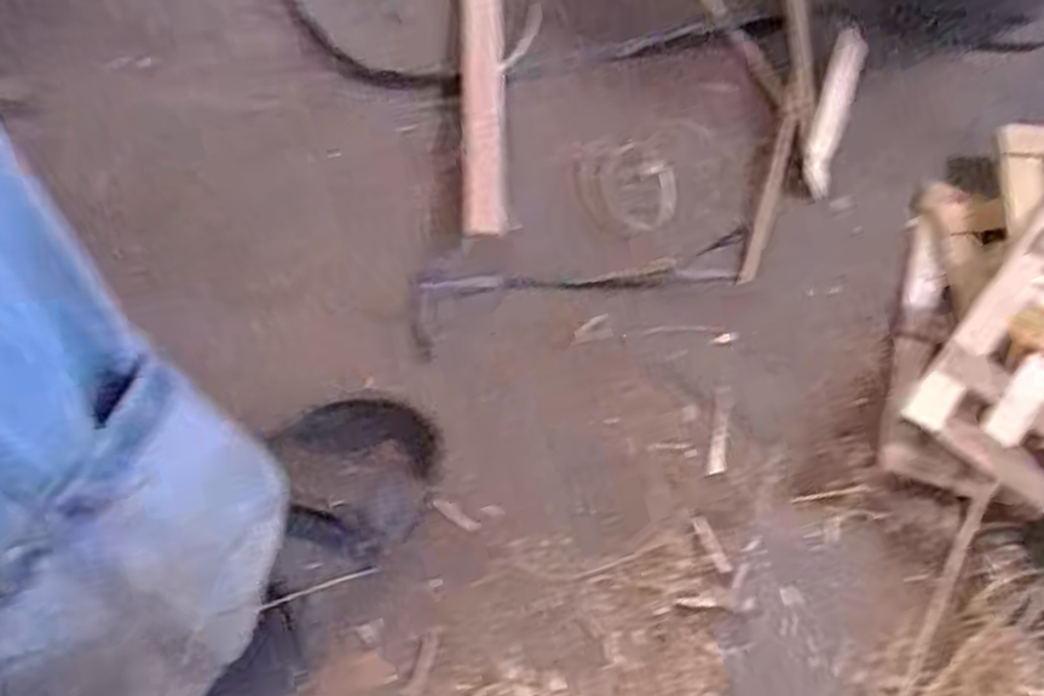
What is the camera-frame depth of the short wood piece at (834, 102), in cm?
68.5
